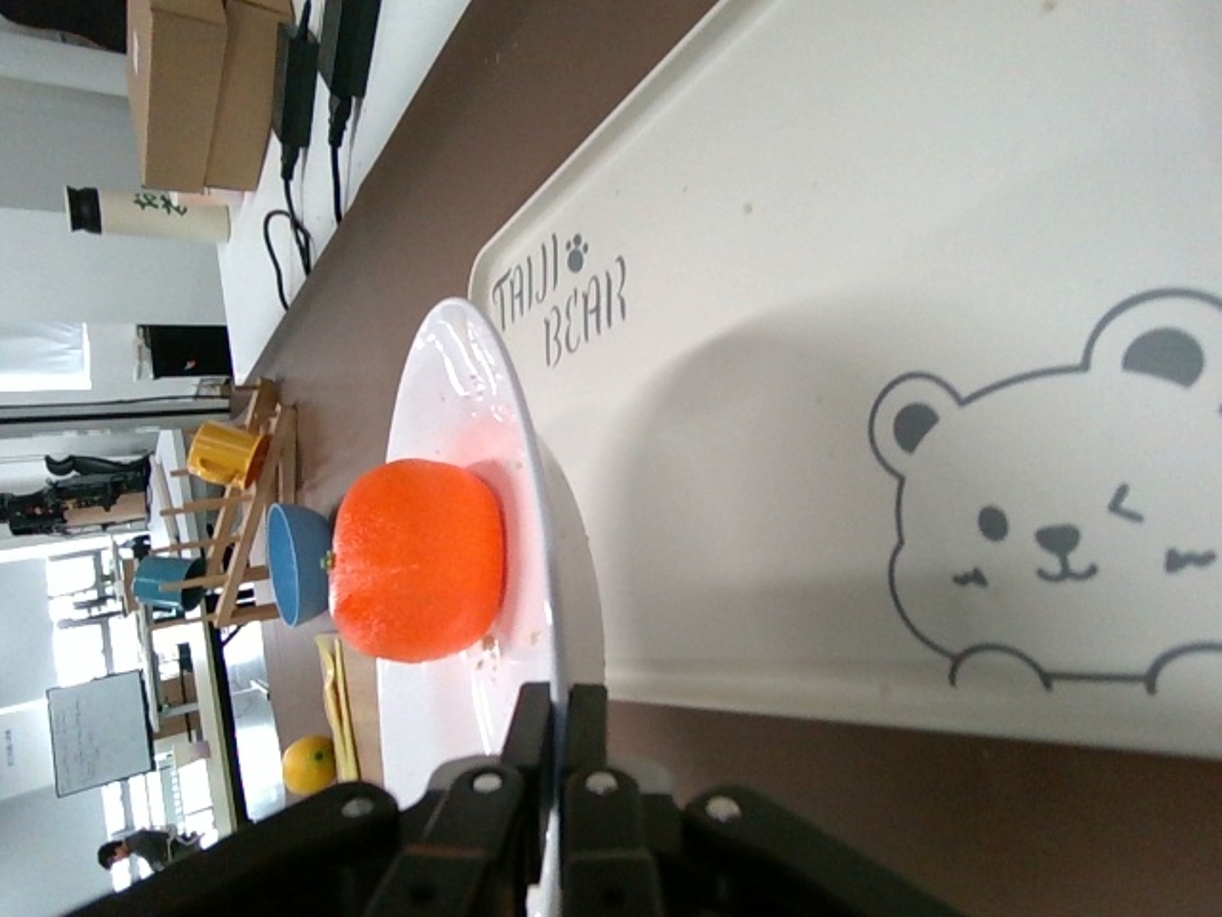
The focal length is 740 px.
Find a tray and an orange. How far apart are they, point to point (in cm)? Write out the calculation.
Tray: pixel (860, 287), depth ≈ 24.5 cm
Orange: pixel (417, 560), depth ≈ 22.8 cm
Offset across the image ≈ 16.8 cm
Depth offset = 24.5 − 22.8 = 1.7 cm
Straight-line distance = √(offset across the image² + depth offset²) = √(16.8² + 1.7²) = 16.9 cm
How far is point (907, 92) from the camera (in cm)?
22.5
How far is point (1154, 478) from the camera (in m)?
0.182
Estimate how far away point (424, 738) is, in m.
0.272
